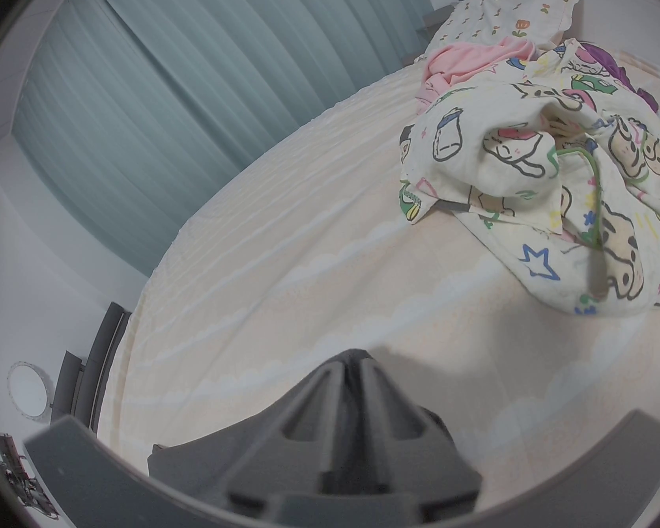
What's the range from the camera to the spot at x=356, y=277? Use cm. Digits only.
Answer:
15.4
Which is nearer to the camera, would you say: the spot at x=227, y=222 or the spot at x=319, y=165?
Answer:
spot at x=319, y=165
What distance separates the spot at x=429, y=298 from the spot at x=319, y=165? Use cm. Digits only.
Answer:
31.7
How far apart are the spot at x=400, y=225 and the spot at x=500, y=111 in real space, point to point? Use cm. Digits only.
Answer:
10.8
Where along the depth axis is the spot at x=500, y=111, counting from the camera? Use cm. Digits only.
Answer:
6.3
